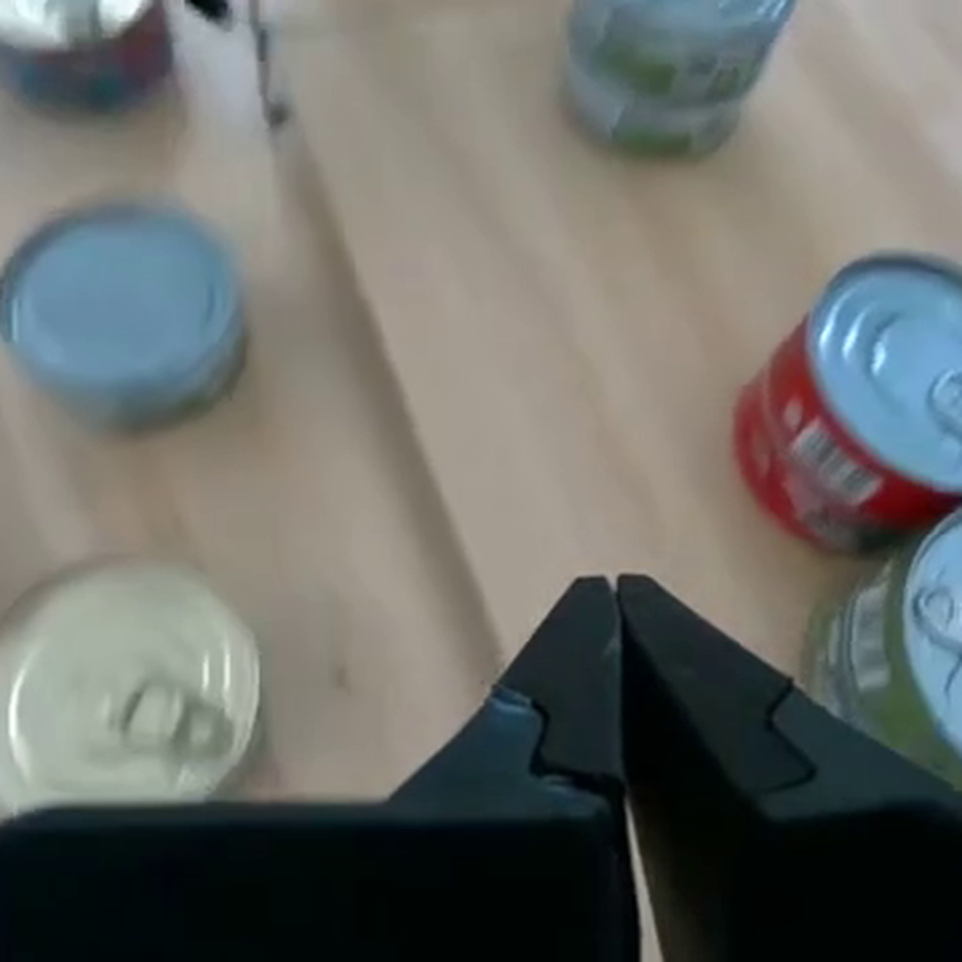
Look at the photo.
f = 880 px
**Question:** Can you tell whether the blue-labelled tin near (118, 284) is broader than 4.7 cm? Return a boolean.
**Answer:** True

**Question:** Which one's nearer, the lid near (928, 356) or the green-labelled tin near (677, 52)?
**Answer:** The lid.

